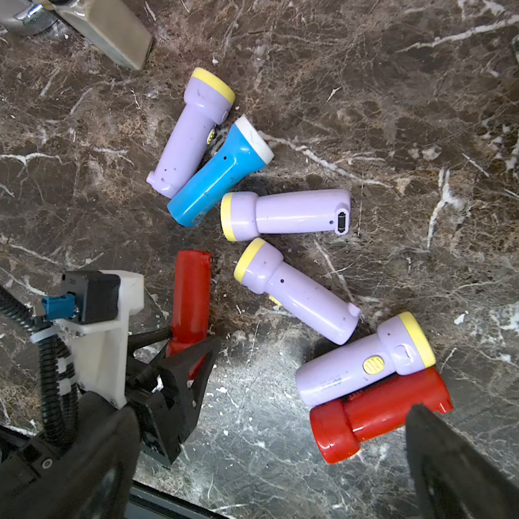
Is it false that the lilac neighbour located at x=365, y=355 sits left of the photo's centre?
A) no
B) yes
B
In a mirrored, selfie-style preview of this shot, which way from the blue flashlight located at x=219, y=170 is the lilac neighbour located at x=365, y=355: left or right?
A) left
B) right
A
